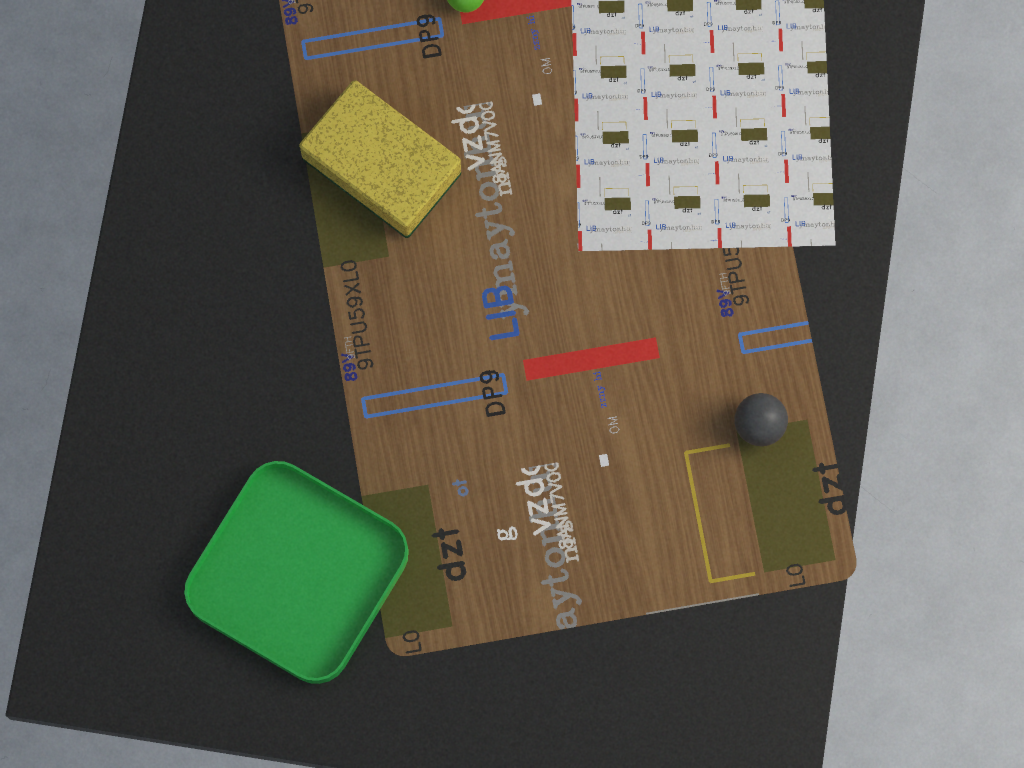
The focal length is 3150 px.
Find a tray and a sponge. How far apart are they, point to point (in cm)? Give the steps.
Tray: pixel (296, 572), depth ≈ 250.8 cm
Sponge: pixel (380, 159), depth ≈ 255.4 cm
Gap in the image plane ≈ 33.9 cm
Depth gap = 255.4 − 250.8 = 4.6 cm
Straight-line distance = √(gap in the image plane² + depth gap²) = √(33.9² + 4.6²) = 34.2 cm
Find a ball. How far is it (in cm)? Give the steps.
Location: (761, 419)
Edges: (734, 419), (787, 419)
Span in the image = 787 − 734 = 53 px
True span ≈ 4.2 cm
Depth = focal length × true span ÷ span in the image = 3150 × 4.2 ÷ 53 = 249.6 cm
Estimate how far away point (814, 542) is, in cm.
251.5
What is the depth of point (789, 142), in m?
2.594
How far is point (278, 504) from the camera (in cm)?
252.1
